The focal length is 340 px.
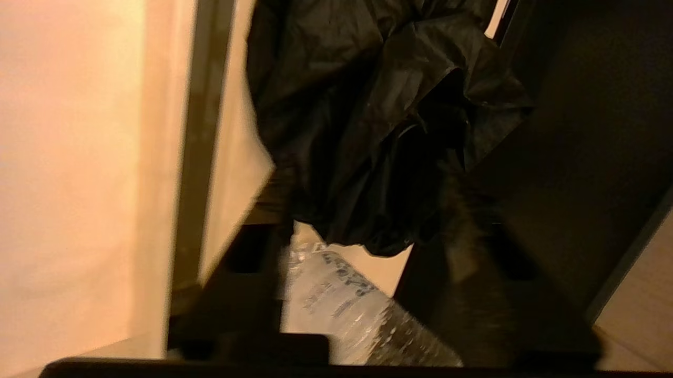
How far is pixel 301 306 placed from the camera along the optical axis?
26.8 centimetres

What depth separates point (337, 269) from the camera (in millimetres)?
286

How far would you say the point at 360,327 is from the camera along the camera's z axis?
24.7 centimetres

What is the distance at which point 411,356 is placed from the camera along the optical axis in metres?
0.23
